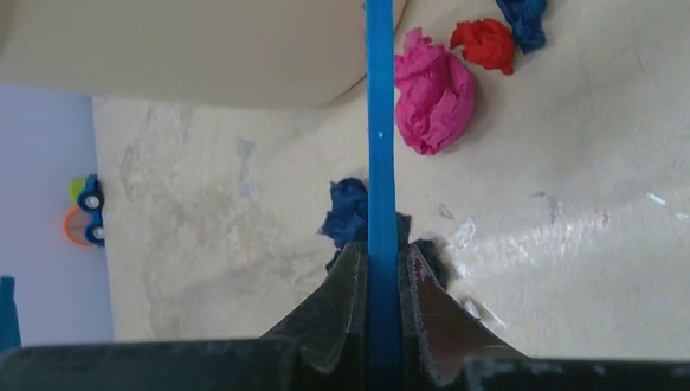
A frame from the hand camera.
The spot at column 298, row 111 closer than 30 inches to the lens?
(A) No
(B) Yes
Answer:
(B) Yes
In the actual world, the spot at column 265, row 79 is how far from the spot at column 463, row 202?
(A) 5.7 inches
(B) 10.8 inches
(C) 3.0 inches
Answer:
(A) 5.7 inches
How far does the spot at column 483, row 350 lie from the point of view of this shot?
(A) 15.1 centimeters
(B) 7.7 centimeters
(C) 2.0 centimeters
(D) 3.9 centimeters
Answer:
(B) 7.7 centimeters
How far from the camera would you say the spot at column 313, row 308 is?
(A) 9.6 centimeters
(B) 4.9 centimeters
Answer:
(A) 9.6 centimeters
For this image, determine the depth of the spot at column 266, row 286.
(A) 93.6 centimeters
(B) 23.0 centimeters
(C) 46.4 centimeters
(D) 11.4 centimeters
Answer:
(C) 46.4 centimeters
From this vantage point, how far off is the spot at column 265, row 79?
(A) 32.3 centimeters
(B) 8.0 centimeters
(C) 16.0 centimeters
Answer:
(A) 32.3 centimeters
